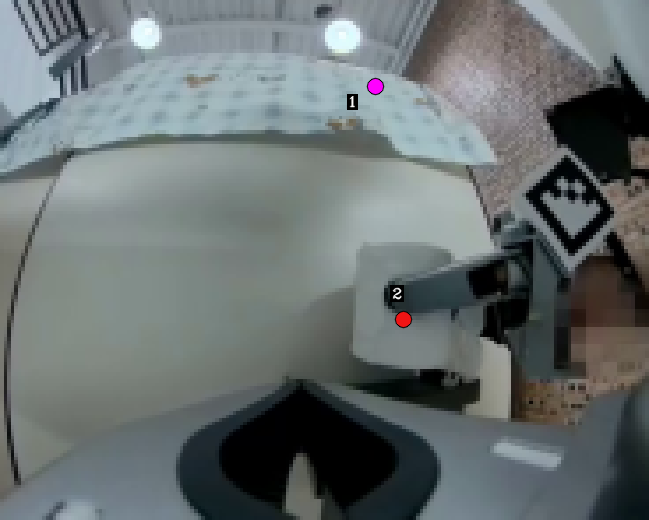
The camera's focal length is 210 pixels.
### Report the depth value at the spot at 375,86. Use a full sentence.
From where the picture was taken, the spot at 375,86 is about 48.3 cm away.

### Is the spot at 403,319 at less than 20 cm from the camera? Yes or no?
Yes.

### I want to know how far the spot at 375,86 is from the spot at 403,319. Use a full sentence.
The spot at 403,319 lies at a distance from the spot at 375,86 of about 60.5 cm.

